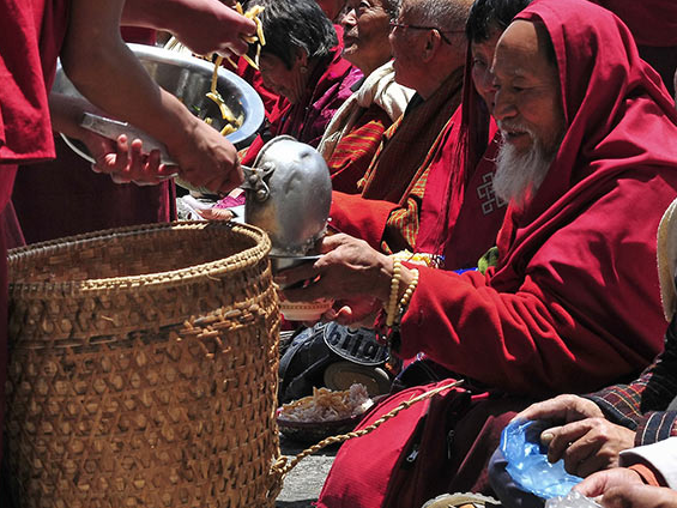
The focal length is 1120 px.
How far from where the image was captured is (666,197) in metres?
2.81

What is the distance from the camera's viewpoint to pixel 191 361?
207 centimetres

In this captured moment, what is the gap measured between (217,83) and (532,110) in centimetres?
84

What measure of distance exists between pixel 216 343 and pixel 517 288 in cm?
113

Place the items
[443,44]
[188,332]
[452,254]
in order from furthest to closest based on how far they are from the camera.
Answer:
1. [443,44]
2. [452,254]
3. [188,332]

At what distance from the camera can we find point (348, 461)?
307 cm

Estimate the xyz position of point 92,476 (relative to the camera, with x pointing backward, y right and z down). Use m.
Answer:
(-2.06, -0.45, 0.41)

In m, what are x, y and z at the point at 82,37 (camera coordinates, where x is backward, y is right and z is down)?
(-2.08, -0.48, -0.40)

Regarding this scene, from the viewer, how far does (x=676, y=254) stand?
2.49 m

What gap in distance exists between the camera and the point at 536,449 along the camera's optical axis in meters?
2.45

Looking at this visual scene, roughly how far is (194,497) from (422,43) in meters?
2.56

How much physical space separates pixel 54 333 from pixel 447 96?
2.58 m

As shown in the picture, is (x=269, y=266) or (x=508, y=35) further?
(x=508, y=35)

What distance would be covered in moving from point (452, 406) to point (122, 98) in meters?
1.29

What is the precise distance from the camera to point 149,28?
10.3 feet

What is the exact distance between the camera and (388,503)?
9.60ft

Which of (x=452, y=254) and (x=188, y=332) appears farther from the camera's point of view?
(x=452, y=254)

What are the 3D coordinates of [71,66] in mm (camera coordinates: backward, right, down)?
(-2105, -506, -355)

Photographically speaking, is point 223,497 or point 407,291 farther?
point 407,291

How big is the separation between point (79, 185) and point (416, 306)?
1138 mm

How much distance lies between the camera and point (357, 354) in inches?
161

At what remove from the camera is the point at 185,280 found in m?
2.04

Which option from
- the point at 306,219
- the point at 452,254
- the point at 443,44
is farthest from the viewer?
the point at 443,44
